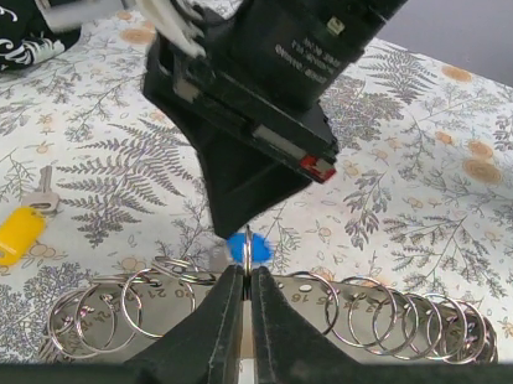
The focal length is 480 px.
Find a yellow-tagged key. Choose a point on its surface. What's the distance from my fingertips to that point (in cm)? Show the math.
Where the fingertips would meet: at (244, 274), depth ~ 14.9 cm
Yellow-tagged key: at (15, 235), depth ~ 30.8 cm
Ahead = object depth - fingertip depth = 30.8 - 14.9 = 15.9 cm
Right of the fingertips ~ -15.1 cm
Down from the fingertips ~ -0.5 cm
Total distance = sqrt(ahead**2 + right**2 + down**2) = sqrt(15.9**2 + (-15.1)**2 + (-0.5)**2) = 21.9 cm
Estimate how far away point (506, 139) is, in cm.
52.9
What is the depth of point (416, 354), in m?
0.30
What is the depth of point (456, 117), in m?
0.55
